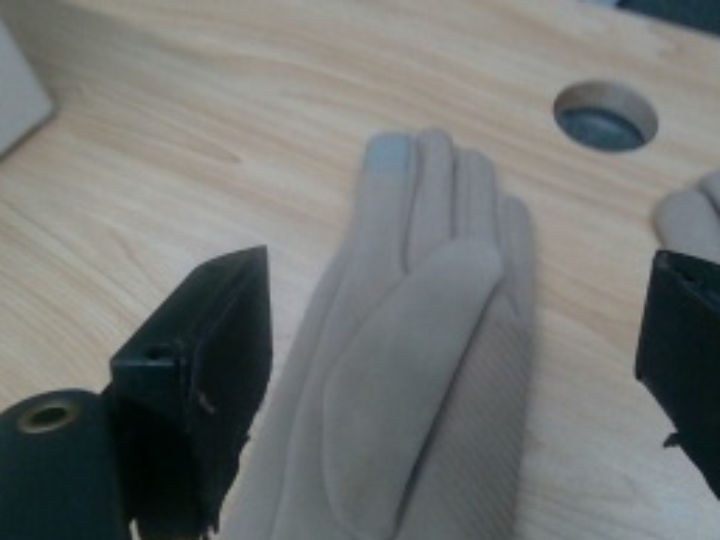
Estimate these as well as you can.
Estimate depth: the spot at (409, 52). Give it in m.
0.319
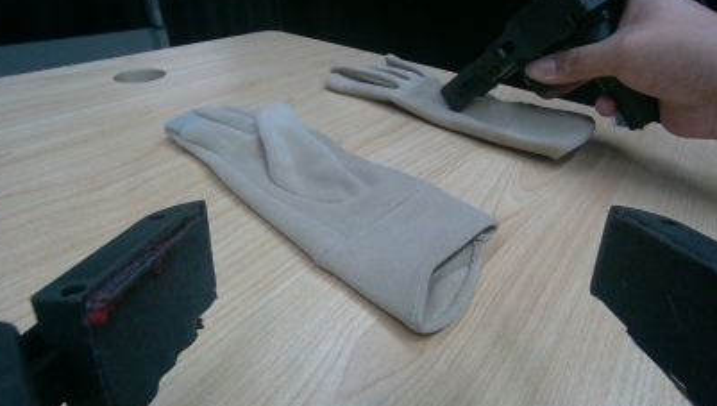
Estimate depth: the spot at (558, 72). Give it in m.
0.262
